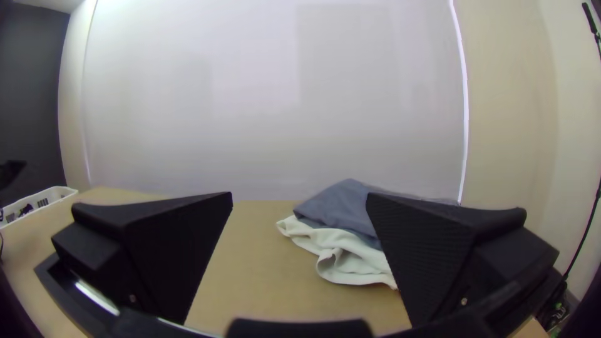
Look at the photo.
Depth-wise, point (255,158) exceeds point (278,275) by 40.5 cm.
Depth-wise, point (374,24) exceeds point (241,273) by 31.8 cm.
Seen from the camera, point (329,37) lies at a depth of 61.3 cm.
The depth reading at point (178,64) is 66.4 cm.
